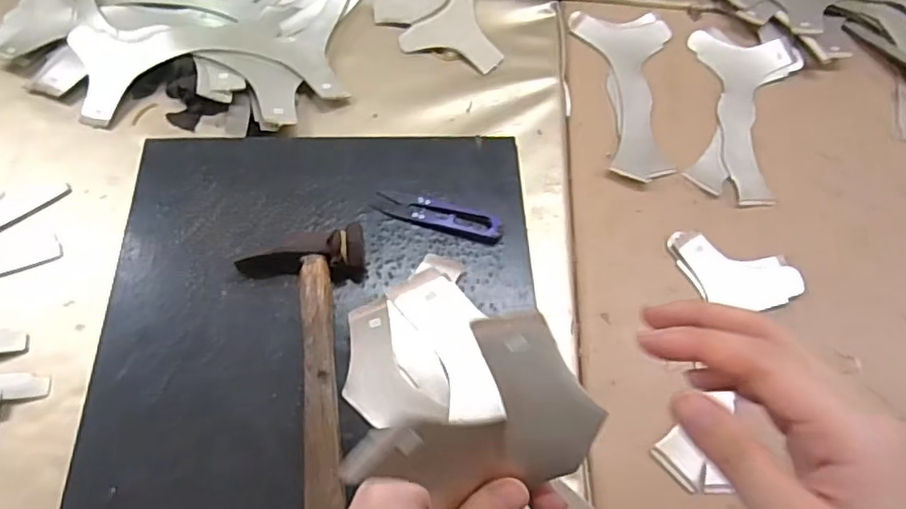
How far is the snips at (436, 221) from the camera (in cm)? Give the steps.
Endpoints: (377, 199), (502, 233)
True size ≈ 9.8 cm
Size in the image = sqrt((502 - 377)^2 + (233 - 199)^2) = 130 px
Focal length ≈ 610 px
Depth = focal length * true size / size in the image = 610 * 9.8 / 130 = 46.0 cm
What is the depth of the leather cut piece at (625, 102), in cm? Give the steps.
Endpoints: (645, 13), (648, 183)
True size ≈ 15.8 cm
Size in the image = sqrt((648 - 645)^2 + (183 - 13)^2) = 170 px
Depth = focal length * true size / size in the image = 610 * 15.8 / 170 = 56.7 cm
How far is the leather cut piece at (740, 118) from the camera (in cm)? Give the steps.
Endpoints: (764, 37), (763, 205)
True size ≈ 15.4 cm
Size in the image = sqrt((764 - 763)^2 + (205 - 37)^2) = 168 px
Depth = focal length * true size / size in the image = 610 * 15.4 / 168 = 55.9 cm
